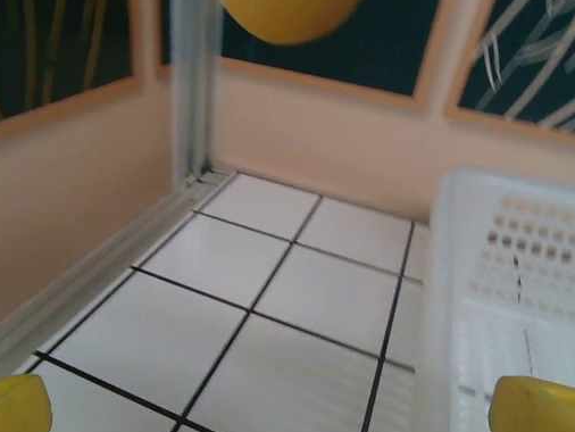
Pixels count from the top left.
lateral correction for the white basket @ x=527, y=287 ... 208 millimeters right
the white basket approach depth from the fingertips ... 232 millimeters
